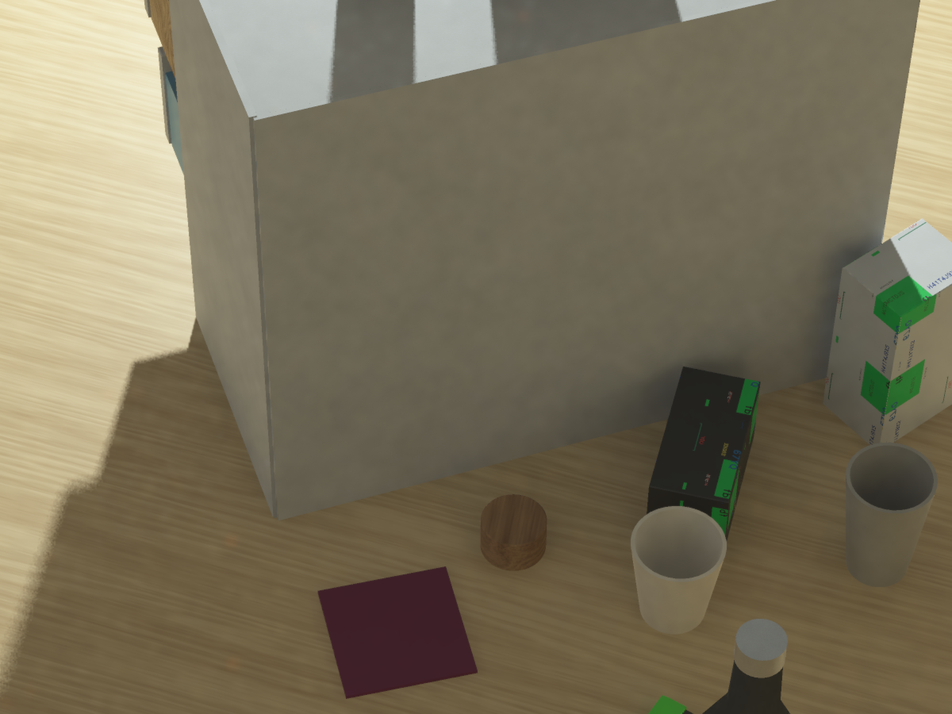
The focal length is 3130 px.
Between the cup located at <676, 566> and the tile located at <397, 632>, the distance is 0.22 m.
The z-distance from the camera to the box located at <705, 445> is 2.42 m.
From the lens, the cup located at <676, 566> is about 2.40 m away.
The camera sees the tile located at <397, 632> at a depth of 2.38 m.
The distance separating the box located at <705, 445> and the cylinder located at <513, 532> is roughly 0.16 m.
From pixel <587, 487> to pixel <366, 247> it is 0.33 m.
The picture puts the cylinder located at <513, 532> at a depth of 2.41 m.
